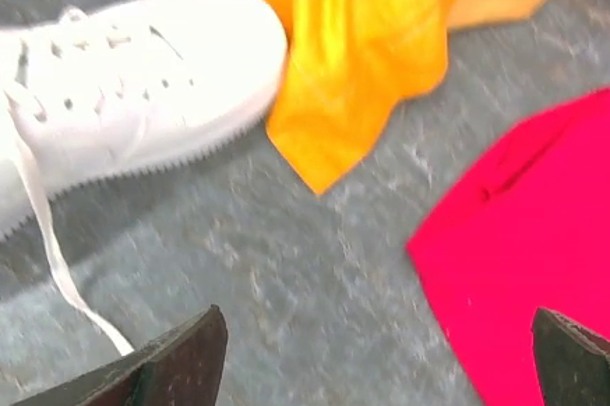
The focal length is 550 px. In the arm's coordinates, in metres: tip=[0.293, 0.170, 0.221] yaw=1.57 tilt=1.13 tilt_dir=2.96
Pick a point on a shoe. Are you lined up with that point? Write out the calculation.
Shoe: at (131, 88)
Where the gripper would land if lowered vertically: (264, 358)
Offset right in the image ≈ -0.081 m
Offset up in the image ≈ 0.123 m
Image right, in the arm's axes = (cos(yaw), sin(yaw)) = (cos(1.57), sin(1.57)) = (0.001, 1.000)
Image up, in the arm's axes = (-sin(yaw), cos(yaw)) = (-1.000, 0.001)
Move = offset right × image right + offset up × image up = -0.081 × (0.001, 1.000) + 0.123 × (-1.000, 0.001) = (-0.123, -0.081) m
Target = tip + move = (0.293, 0.170) + (-0.123, -0.081) = (0.170, 0.089) m
Distance to move = √((-0.123)² + (-0.081)²) = 0.147 m
Lined up (within 0.02 m)? 0.147 ≥ 0.02, so no
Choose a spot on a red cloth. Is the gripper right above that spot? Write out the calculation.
Red cloth: at (563, 222)
Where the gripper would land if lowered vertically: (264, 358)
Offset right in the image ≈ 0.216 m
Offset up in the image ≈ 0.102 m
Image right, in the arm's axes = (cos(yaw), sin(yaw)) = (cos(1.57), sin(1.57)) = (0.001, 1.000)
Image up, in the arm's axes = (-sin(yaw), cos(yaw)) = (-1.000, 0.001)
Move = offset right × image right + offset up × image up = 0.216 × (0.001, 1.000) + 0.102 × (-1.000, 0.001) = (-0.102, 0.216) m
Target = tip + move = (0.293, 0.170) + (-0.102, 0.216) = (0.191, 0.386) m
Distance to move = √((-0.102)² + 0.216²) = 0.239 m
Lined up (within 0.02 m)? 0.239 ≥ 0.02, so no
